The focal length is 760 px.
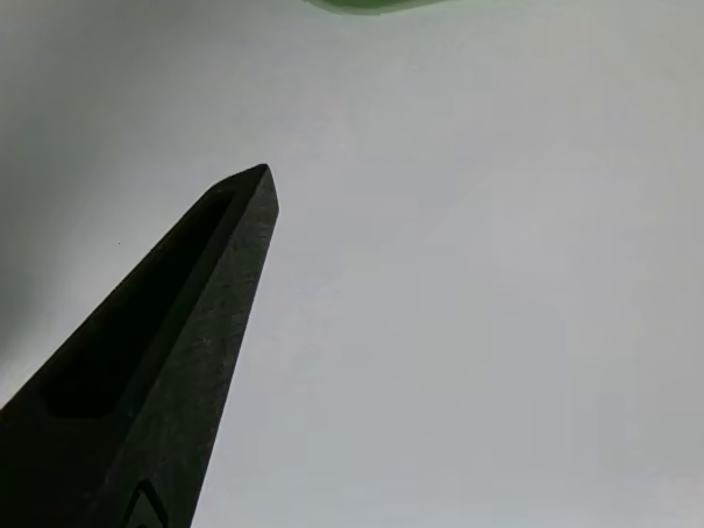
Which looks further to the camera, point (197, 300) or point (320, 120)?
point (320, 120)

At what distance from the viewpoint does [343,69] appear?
0.272 meters

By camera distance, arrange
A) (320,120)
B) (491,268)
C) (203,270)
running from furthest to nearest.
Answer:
(491,268)
(320,120)
(203,270)

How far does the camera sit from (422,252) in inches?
12.67

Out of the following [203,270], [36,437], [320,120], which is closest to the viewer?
[36,437]

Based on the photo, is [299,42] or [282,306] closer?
[299,42]

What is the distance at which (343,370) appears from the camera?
1.178 feet

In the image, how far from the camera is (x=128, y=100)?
278mm

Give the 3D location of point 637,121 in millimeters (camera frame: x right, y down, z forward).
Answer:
(114, -57, 287)

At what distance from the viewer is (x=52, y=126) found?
284 millimetres

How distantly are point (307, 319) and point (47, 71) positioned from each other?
13.9cm

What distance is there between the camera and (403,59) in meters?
0.270

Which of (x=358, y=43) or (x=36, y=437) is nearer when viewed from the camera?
(x=36, y=437)

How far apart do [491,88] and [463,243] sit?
0.071m

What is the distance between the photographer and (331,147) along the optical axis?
0.954 feet

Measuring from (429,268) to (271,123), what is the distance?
0.092 metres

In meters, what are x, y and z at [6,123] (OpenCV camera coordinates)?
(-0.116, -0.049, 0.283)

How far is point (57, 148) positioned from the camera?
0.946 ft

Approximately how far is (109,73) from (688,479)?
37.6 cm

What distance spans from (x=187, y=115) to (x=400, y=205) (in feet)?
0.283

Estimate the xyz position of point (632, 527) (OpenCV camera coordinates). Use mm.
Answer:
(174, 165, 454)

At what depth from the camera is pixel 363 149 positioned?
292mm

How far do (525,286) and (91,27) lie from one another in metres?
0.198
